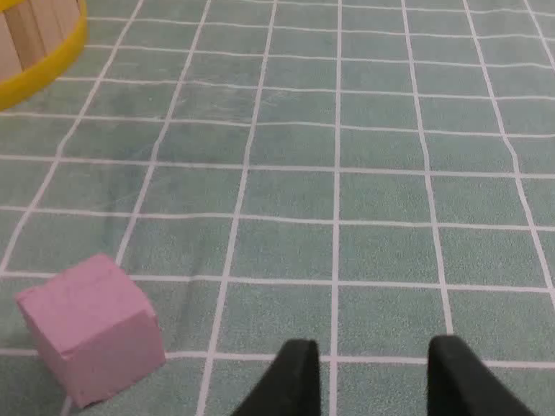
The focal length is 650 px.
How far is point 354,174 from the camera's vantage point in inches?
12.69

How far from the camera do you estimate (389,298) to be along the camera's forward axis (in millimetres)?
263

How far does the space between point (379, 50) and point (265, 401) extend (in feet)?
1.18

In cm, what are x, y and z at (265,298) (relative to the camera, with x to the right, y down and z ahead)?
(-0.5, 3.6, 26.4)

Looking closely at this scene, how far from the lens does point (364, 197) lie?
30.9 centimetres

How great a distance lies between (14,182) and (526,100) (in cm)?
27.9

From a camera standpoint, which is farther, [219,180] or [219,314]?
[219,180]

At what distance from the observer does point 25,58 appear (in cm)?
36.2

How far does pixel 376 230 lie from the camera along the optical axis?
29.2 centimetres

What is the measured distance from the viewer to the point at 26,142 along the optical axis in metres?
0.34

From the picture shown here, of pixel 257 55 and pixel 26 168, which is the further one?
pixel 257 55

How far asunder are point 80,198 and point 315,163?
0.371ft

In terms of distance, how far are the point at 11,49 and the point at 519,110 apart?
27.7 cm

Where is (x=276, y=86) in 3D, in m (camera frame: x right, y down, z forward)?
(0.000, -0.071, 0.383)

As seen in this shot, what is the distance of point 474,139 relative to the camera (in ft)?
1.13

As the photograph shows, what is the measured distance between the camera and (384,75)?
1.292 ft

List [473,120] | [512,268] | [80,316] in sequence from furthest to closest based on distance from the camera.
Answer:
[473,120] → [512,268] → [80,316]

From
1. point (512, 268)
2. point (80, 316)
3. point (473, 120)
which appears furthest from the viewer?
point (473, 120)

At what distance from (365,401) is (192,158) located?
15.9 centimetres

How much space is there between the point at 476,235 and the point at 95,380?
0.17 m

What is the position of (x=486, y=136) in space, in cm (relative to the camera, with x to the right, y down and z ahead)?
(11.4, -3.9, 34.7)

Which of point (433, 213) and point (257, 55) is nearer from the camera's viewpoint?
point (433, 213)

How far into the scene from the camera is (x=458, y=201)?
30.7 centimetres
